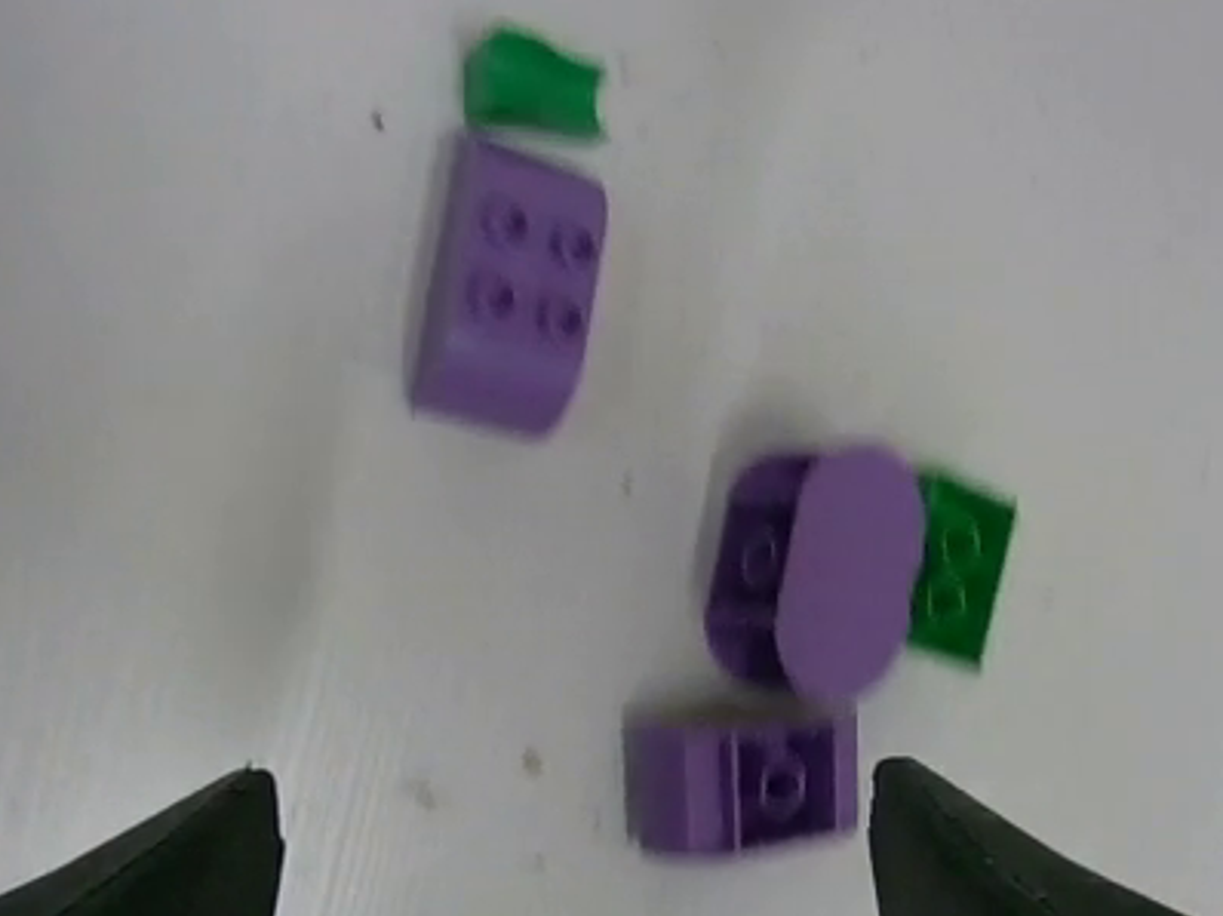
Q1. After swapping the positions of the purple lego at (505, 330) and the small green lego at (969, 524) in an editor, which side of the purple lego at (505, 330) is the small green lego at (969, 524) on, left or right?
A1. Left

Q2. To slide the purple lego at (505, 330) toward the small green lego at (969, 524), which way do I push it, right or left, from the camera's view?
A2. Right

